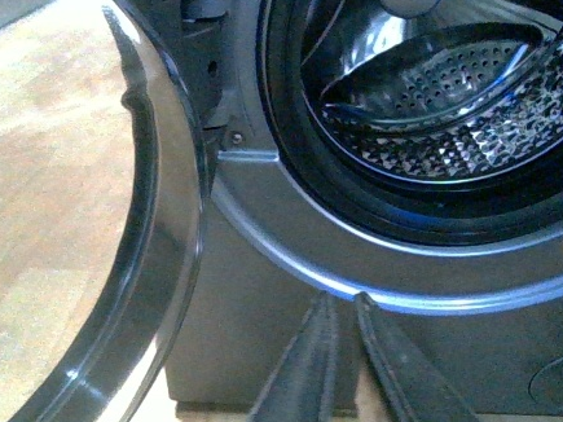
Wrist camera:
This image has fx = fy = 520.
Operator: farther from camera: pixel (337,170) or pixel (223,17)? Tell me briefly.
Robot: Comparing pixel (223,17) and pixel (337,170), the more distant object is pixel (337,170).
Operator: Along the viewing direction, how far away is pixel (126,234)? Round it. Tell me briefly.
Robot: Along the camera's viewing axis, pixel (126,234) is 33 centimeters out.
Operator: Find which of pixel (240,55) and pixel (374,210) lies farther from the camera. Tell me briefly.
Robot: Ranking pixel (240,55) and pixel (374,210) by depth, the farther comes out as pixel (374,210).
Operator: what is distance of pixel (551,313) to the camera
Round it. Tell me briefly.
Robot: From where the picture was taken, pixel (551,313) is about 54 centimeters away.
